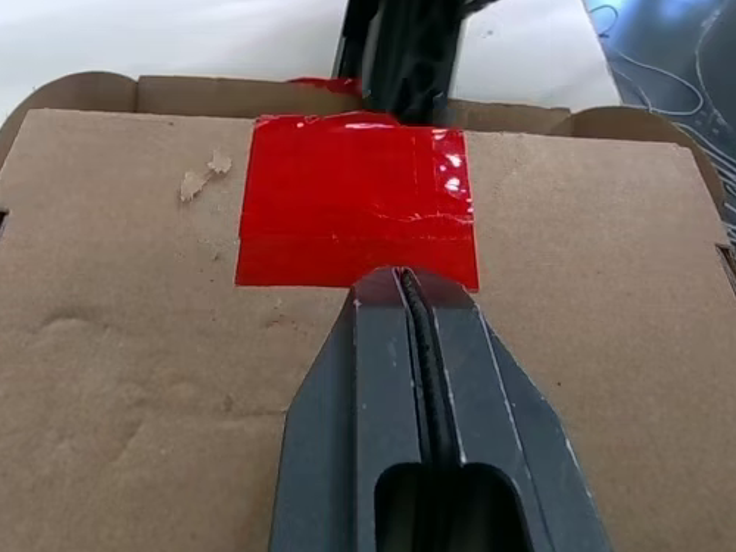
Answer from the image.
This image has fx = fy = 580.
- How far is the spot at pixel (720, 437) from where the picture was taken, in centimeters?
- Looks like 10.1 centimeters.
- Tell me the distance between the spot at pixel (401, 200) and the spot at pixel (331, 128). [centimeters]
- Straight line: 2.4 centimeters.
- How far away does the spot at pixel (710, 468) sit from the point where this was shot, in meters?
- Looks like 0.098 meters.
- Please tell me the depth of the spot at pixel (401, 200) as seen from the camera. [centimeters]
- It's roughly 12.0 centimeters from the lens.
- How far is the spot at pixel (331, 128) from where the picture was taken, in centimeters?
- Maybe 12.7 centimeters.
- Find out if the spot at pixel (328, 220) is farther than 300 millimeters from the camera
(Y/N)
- N
